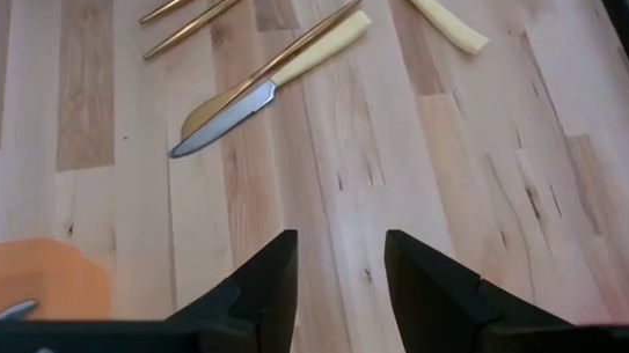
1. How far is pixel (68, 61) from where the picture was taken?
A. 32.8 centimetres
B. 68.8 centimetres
A
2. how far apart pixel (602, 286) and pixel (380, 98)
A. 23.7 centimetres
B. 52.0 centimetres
A
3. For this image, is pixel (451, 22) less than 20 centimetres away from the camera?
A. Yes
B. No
B
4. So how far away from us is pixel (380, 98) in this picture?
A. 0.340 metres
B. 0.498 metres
A
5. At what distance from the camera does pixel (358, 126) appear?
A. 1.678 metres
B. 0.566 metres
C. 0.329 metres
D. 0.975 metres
C
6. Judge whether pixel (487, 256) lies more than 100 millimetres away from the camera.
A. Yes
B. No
A
